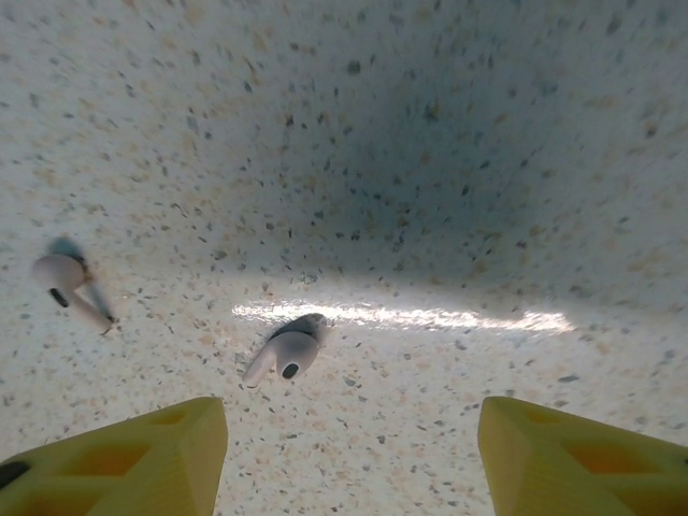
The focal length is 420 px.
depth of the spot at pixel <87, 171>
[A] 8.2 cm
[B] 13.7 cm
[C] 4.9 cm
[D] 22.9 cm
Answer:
[B]
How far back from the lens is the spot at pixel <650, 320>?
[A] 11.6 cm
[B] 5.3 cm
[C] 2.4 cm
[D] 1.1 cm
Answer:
[A]
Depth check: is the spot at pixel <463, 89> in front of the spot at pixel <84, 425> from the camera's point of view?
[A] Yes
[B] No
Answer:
[A]
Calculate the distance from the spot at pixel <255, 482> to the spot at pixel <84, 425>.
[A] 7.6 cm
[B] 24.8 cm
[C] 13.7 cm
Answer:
[A]
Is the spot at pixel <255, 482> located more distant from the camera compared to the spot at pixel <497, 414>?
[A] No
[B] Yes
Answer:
[B]
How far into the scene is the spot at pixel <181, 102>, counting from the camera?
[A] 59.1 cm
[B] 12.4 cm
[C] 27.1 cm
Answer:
[B]
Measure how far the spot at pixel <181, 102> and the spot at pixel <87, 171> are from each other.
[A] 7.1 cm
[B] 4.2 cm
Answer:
[B]
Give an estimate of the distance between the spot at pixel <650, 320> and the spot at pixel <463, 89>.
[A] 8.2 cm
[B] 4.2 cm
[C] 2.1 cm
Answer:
[A]
